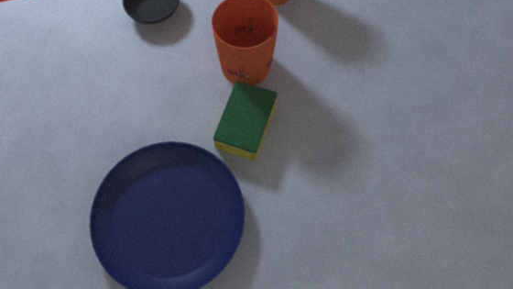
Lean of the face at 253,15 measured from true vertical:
3°
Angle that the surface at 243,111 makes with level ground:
0°
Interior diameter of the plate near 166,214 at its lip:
7.6 inches
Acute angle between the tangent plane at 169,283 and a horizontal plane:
37°
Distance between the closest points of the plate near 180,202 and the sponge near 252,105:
0.6 inches
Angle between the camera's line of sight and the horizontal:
68°
